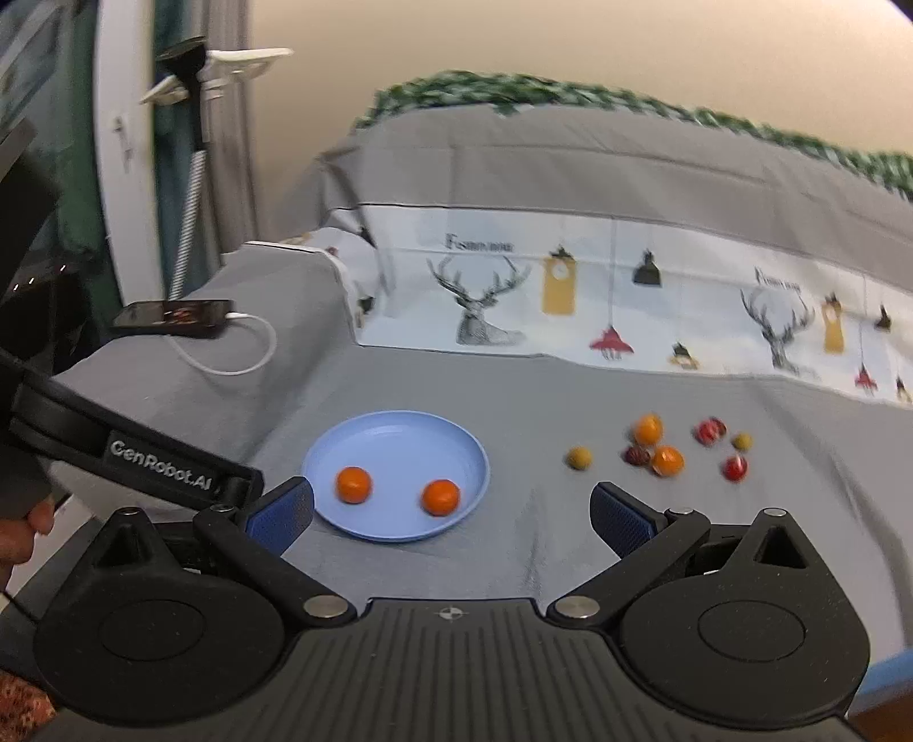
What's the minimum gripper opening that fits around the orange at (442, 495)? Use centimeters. 3.8
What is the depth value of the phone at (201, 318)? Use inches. 17.1
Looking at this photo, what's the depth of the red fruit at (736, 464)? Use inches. 17.1
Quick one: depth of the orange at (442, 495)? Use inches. 16.1
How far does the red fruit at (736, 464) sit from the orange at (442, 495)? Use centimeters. 36.0
